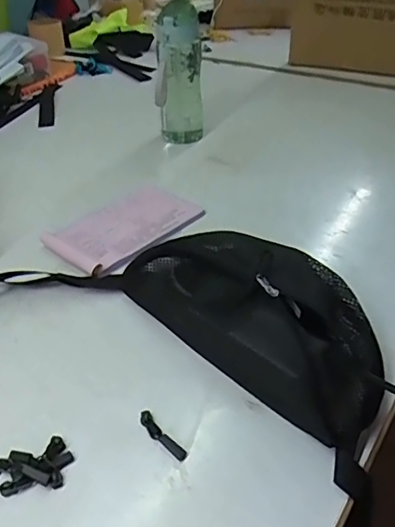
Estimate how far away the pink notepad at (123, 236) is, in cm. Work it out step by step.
Endpoints: (65, 260), (191, 202)
True size ~ 18.3 cm
Size in the image = sqrt((191 - 65)**2 + (260 - 202)**2) = 139 px
Focal length ~ 510 px
Distance from the camera = focal length * true size / size in the image = 510 * 18.3 / 139 = 67.1 cm
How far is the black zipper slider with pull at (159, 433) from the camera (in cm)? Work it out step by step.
Endpoints: (140, 413), (184, 460)
True size ~ 5.4 cm
Size in the image = sqrt((184 - 140)**2 + (460 - 413)**2) = 64 px
Distance from the camera = focal length * true size / size in the image = 510 * 5.4 / 64 = 43.0 cm
